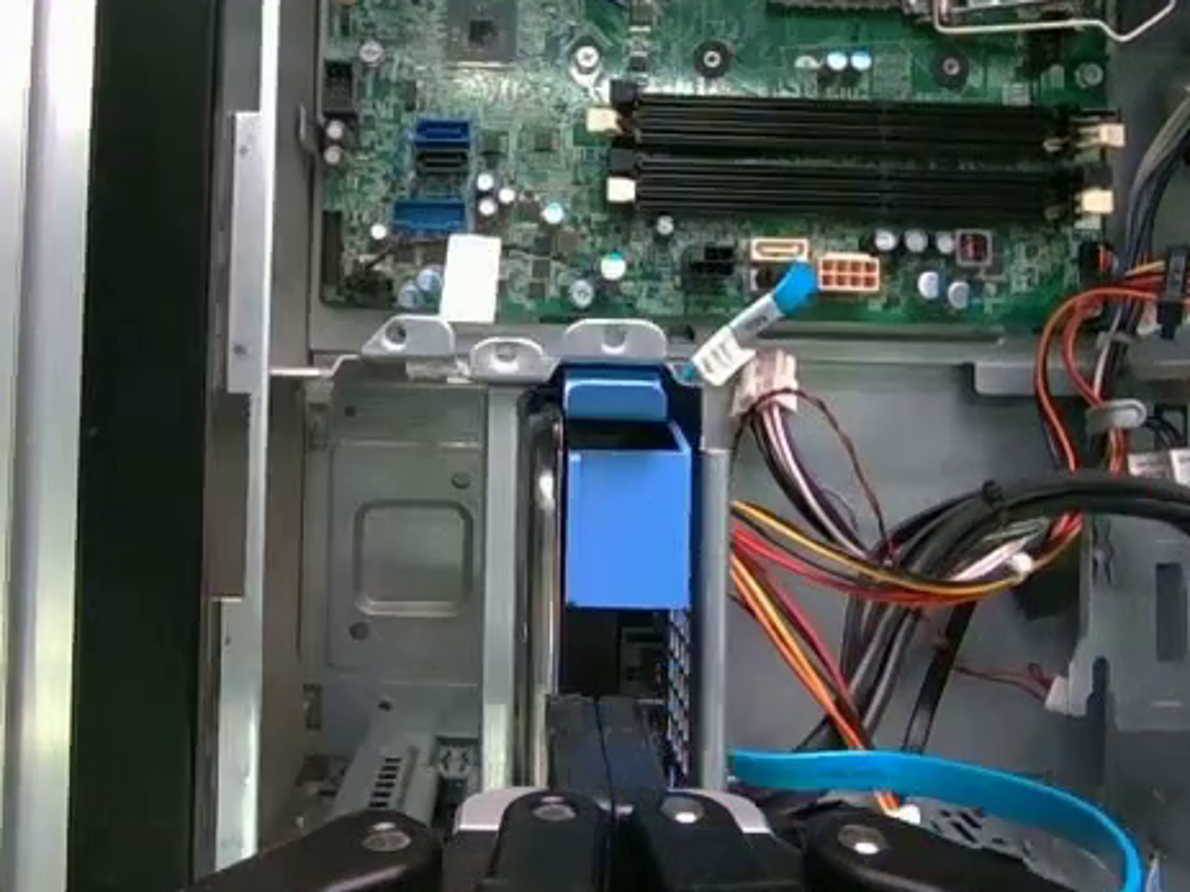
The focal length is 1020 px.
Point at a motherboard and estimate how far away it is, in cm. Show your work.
Position in the image: (641, 39)
Edges: (325, 23), (1060, 23)
Size in the image = 1060 - 325 = 735 px
Physical size ≈ 23.0 cm
Depth = focal length * physical size / size in the image = 1020 * 23.0 / 735 = 31.9 cm
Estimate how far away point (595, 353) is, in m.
0.171
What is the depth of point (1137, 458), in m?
0.290
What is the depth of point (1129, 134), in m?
0.330
